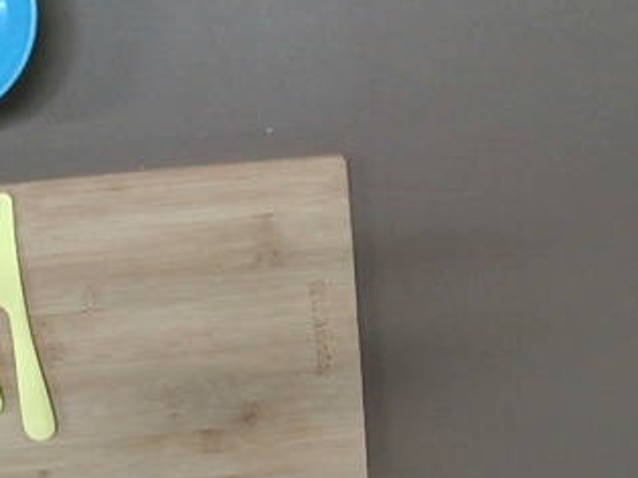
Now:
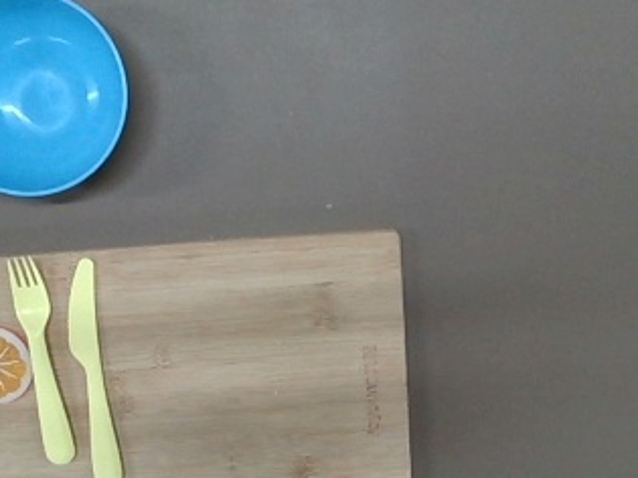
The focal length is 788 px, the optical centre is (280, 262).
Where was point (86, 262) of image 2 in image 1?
[3, 197]
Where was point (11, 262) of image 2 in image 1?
out of view
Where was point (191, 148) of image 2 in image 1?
[115, 69]
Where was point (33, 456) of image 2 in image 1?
out of view
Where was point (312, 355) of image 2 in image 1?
[255, 293]
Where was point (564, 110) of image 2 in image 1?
[522, 20]
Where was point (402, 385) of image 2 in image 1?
[352, 323]
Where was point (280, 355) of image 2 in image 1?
[220, 293]
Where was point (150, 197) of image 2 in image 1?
[72, 124]
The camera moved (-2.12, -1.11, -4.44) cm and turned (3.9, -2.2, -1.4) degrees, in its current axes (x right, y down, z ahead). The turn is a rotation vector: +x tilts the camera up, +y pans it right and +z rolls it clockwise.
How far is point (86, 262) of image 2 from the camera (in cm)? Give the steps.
In image 1: (3, 197)
Lens distortion: small
Without the rotation = (3, 197) rotated by (-3.9, 2.2, 1.4) degrees = (38, 245)
Shift in x = 38 - 86 = -48 px
Pixels from centre = 38 - 280 = -242 px
Depth = (focal length · move right - pixels from centre · move ahead) / shift = (788 · (-2.12) - (-242) · (-4.44)) / (-48) = (-1670.56 - 1074.48) / (-48) = -2745.04 / (-48) = 57.2 cm
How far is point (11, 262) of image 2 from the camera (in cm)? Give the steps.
In image 1: out of view, so can't triangulate
Depth ≈ 57.0 cm
